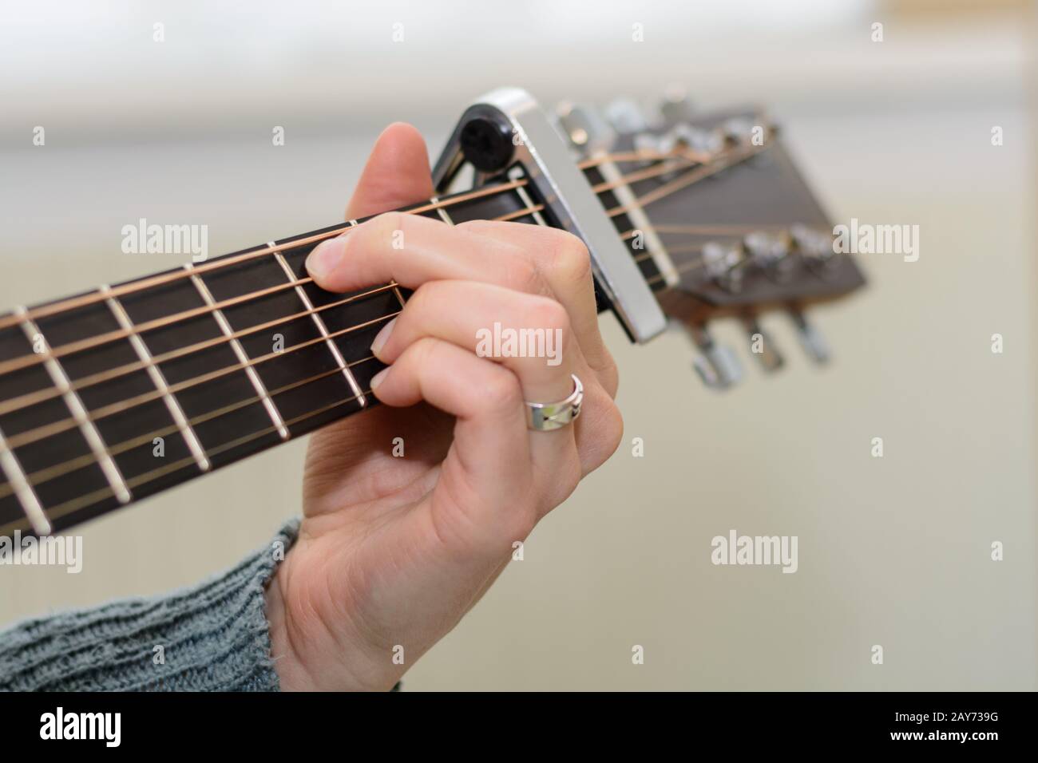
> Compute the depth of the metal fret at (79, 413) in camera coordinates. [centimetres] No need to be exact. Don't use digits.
thirty centimetres
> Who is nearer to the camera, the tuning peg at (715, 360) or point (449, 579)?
point (449, 579)
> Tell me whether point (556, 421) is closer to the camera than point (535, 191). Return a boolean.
true
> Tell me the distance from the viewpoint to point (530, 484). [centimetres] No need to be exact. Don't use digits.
thirty-four centimetres
